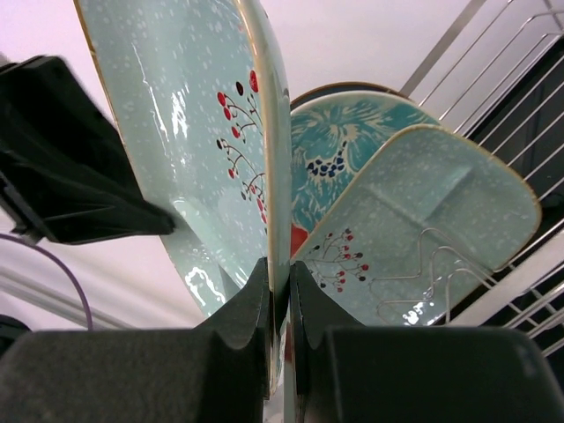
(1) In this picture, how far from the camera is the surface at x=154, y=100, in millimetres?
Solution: Measured from the camera, the surface at x=154, y=100 is 166 mm away.
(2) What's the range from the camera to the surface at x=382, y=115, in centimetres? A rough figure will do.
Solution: The surface at x=382, y=115 is at a depth of 31 cm.
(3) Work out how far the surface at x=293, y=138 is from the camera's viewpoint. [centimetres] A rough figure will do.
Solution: Relative to the camera, the surface at x=293, y=138 sits at a depth of 33 cm.
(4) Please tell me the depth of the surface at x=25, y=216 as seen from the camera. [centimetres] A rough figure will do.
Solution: In this image, the depth of the surface at x=25, y=216 is roughly 22 cm.
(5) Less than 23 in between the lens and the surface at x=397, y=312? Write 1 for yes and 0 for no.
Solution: 1
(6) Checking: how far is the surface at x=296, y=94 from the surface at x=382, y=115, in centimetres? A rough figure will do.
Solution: The estimated distance from the surface at x=382, y=115 to the surface at x=296, y=94 is 32 cm.
